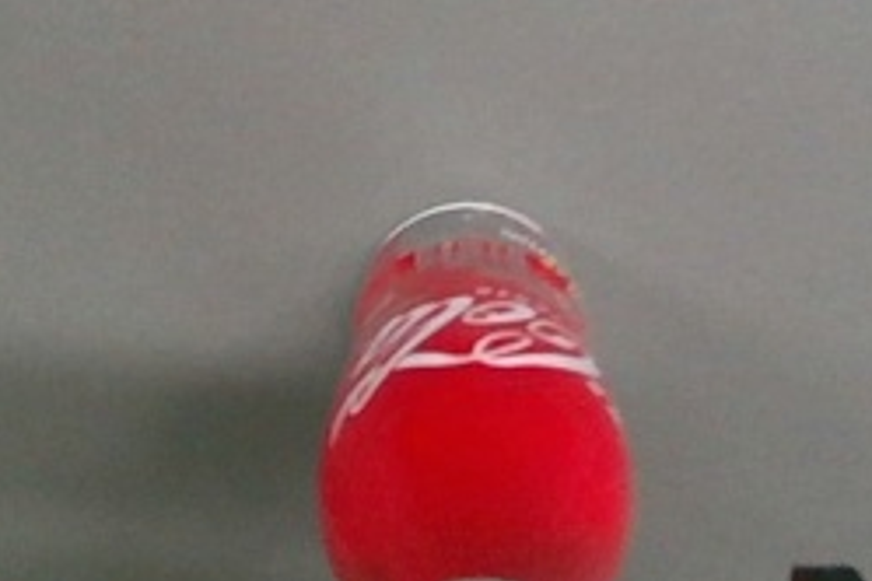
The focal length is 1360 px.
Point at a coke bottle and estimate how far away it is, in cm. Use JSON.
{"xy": [471, 463], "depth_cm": 19.4}
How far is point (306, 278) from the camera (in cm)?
32.5
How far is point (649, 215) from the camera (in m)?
0.325
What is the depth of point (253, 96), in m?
0.318
